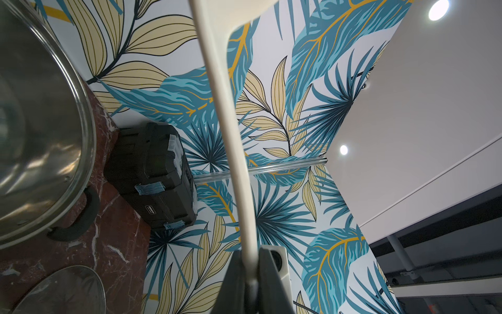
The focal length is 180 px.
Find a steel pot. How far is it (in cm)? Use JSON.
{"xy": [47, 131], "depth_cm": 26.9}
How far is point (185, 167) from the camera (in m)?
0.68
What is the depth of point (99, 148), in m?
0.48
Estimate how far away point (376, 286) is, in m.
0.70
